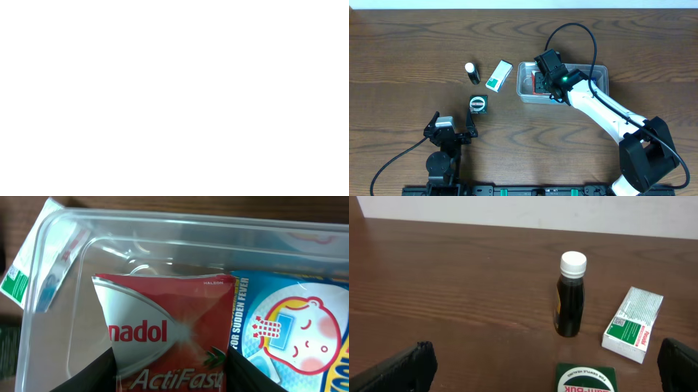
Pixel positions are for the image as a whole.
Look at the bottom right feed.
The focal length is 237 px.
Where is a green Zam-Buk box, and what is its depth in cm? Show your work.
Position in the image: (586, 383)
Edge pixels: (556, 380), (616, 380)
Size in the image = 616 - 556 = 60 px
Physical size ~ 6.2 cm
Distance from the camera = focal length * physical size / size in the image = 237 * 6.2 / 60 = 24.5 cm
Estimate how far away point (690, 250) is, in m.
0.540
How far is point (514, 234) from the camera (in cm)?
58.8
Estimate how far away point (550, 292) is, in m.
0.395
